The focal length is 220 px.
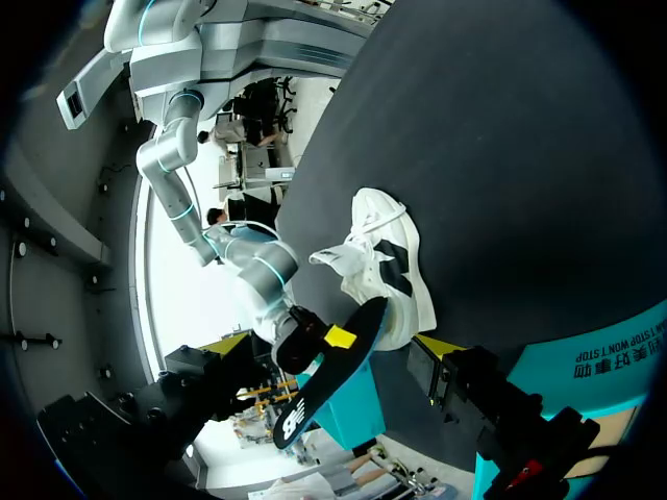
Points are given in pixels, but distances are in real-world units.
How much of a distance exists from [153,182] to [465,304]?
30.23 inches

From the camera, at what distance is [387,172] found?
387 mm

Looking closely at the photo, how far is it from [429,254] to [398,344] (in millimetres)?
151

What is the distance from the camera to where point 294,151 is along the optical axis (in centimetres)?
314.0

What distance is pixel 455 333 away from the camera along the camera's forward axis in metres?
0.293

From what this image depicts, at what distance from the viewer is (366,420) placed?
18.69 inches

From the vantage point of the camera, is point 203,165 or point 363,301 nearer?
point 363,301

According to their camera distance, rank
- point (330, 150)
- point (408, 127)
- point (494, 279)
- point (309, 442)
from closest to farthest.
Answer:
point (494, 279)
point (408, 127)
point (330, 150)
point (309, 442)

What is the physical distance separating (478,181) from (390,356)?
40.1 centimetres

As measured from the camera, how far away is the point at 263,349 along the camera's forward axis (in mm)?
2620

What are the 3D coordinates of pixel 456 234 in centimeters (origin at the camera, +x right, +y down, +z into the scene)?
(18.1, -2.9, 28.0)

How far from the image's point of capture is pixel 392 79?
0.311 metres

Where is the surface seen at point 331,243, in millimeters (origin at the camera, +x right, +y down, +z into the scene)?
(2, -35, 635)

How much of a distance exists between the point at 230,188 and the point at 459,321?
12.049 feet

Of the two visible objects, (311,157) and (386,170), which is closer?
(386,170)

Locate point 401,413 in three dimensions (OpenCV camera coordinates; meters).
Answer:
(0.175, 0.392, 0.424)

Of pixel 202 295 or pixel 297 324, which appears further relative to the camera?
pixel 202 295

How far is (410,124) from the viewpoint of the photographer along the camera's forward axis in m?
0.311

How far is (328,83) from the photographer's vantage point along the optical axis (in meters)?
1.955

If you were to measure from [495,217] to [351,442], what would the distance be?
616mm

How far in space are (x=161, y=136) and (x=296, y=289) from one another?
85.5 cm

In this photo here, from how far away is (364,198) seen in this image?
0.379 metres

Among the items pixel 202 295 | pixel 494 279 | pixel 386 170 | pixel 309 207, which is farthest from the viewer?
pixel 202 295
